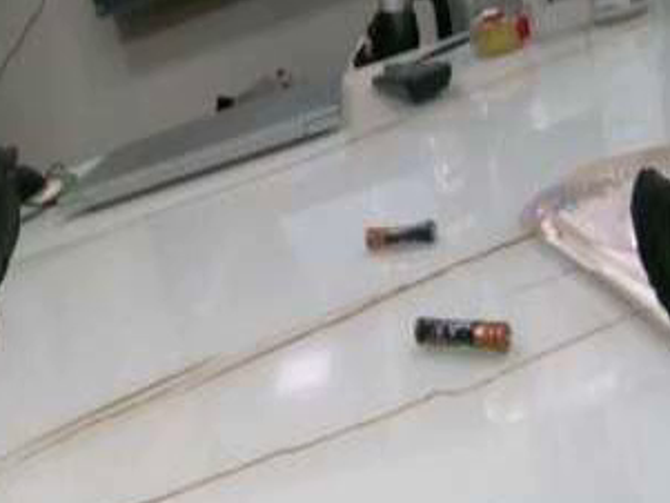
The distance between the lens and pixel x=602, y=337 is 30.8cm.
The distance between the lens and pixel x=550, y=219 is 39.8cm.
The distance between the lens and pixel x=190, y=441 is 32.9cm.
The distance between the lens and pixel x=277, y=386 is 34.6cm.
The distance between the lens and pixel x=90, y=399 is 38.7cm.
